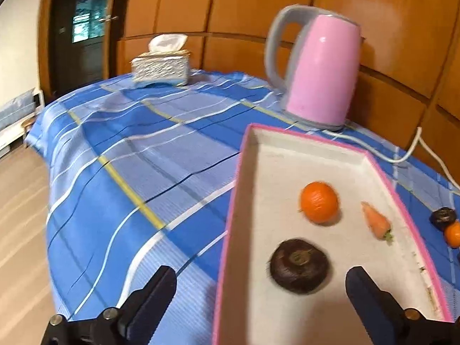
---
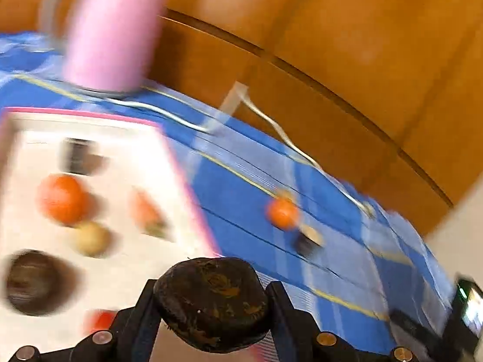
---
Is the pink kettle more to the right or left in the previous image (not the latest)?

Right.

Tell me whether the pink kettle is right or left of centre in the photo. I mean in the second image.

Left.

